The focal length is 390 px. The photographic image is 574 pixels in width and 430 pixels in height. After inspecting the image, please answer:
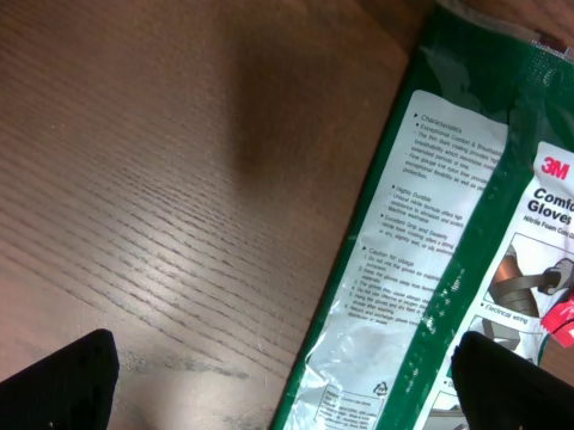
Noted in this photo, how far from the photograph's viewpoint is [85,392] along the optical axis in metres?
0.08

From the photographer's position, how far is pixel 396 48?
186mm

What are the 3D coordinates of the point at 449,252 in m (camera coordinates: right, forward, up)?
(0.082, 0.196, -0.019)

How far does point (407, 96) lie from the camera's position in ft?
0.60

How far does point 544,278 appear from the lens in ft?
0.66

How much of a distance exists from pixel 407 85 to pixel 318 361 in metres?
0.15

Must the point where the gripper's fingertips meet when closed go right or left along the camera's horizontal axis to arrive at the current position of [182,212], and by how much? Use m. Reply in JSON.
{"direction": "left", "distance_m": 0.051}

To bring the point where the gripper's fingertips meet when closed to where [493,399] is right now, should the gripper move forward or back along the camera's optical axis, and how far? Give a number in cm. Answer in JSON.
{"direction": "back", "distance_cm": 1.8}

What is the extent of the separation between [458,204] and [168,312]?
0.16 metres

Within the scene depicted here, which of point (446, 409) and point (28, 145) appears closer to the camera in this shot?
point (28, 145)

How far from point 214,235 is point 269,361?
0.08 m

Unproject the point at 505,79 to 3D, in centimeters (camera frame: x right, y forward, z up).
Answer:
(10.5, 18.7, 6.5)

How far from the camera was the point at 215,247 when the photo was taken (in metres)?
0.20

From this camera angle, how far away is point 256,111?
7.41 inches

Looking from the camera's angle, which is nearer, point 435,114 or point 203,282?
point 435,114

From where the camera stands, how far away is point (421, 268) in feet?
0.65

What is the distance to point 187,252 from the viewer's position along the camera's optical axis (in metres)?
0.20

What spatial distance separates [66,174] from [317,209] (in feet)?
0.41

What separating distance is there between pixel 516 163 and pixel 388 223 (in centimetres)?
6.9

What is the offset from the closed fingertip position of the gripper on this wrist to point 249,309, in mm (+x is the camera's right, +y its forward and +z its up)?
(-18, 114, -17)

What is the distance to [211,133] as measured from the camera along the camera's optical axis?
189 mm

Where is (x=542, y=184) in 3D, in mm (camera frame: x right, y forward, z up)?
(126, 192, 15)

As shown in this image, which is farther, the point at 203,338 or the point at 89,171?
the point at 203,338

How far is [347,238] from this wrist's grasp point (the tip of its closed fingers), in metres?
0.11
